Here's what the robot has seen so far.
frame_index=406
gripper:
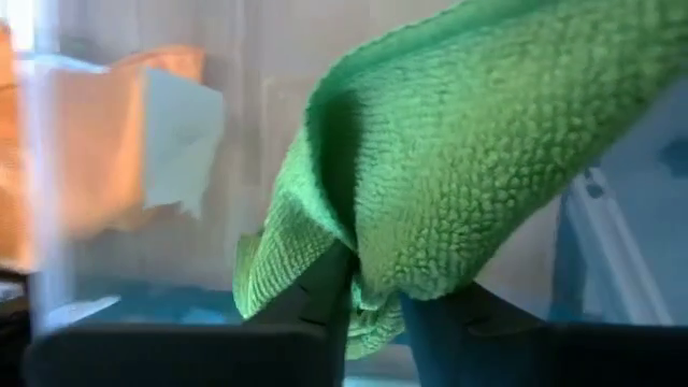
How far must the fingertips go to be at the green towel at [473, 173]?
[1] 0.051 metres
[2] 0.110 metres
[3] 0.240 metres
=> [1] 0.051 metres
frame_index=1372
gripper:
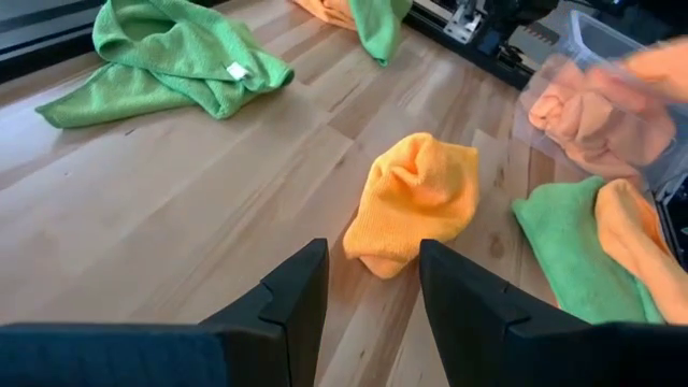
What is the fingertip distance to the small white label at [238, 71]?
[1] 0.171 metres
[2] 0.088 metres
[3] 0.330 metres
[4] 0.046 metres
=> [3] 0.330 metres
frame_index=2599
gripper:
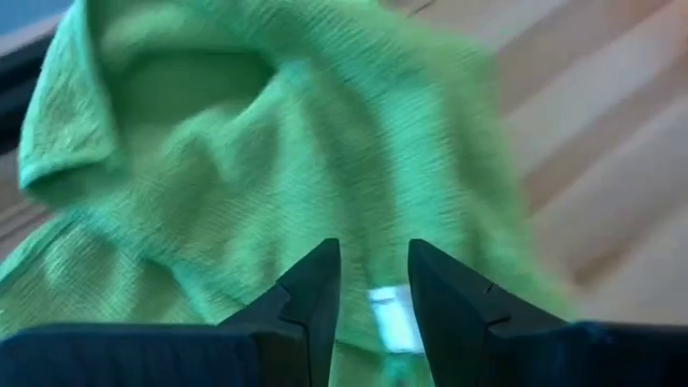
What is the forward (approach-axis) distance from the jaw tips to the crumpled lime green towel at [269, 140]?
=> 0.016 metres
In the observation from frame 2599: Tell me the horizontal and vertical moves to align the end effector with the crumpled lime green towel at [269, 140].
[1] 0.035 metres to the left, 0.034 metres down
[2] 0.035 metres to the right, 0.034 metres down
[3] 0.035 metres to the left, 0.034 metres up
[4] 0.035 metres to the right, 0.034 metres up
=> [3] 0.035 metres to the left, 0.034 metres up
